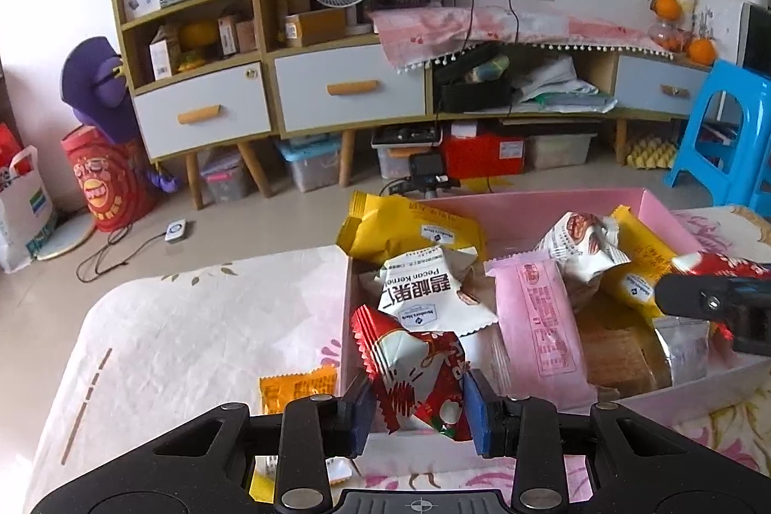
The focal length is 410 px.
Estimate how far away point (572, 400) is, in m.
0.168
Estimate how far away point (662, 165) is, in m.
1.201
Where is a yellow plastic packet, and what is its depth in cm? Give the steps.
Position in the image: (379, 230)
Endpoints: (341, 225), (484, 239)
Size in pixels = √((484 − 341)² + (239 − 225)²) = 144 px
Physical size ≈ 10.3 cm
Depth = focal length × physical size / size in pixels = 410 × 10.3 / 144 = 29.3 cm
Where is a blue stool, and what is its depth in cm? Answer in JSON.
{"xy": [736, 173], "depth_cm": 81.8}
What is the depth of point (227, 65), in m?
0.809
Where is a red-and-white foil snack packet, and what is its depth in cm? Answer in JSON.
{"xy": [415, 372], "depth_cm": 13.6}
